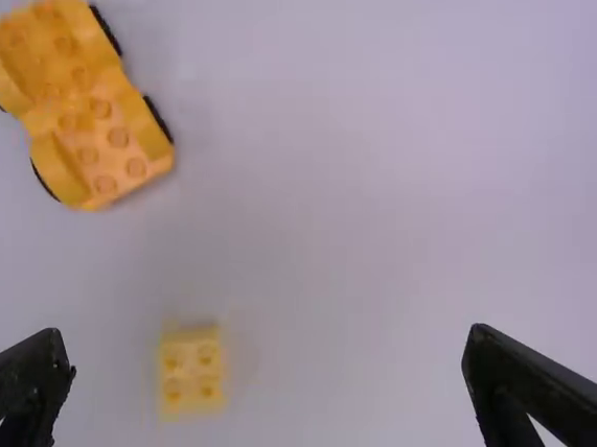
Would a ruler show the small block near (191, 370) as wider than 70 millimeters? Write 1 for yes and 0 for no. 0
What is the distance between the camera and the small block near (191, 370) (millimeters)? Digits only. 197
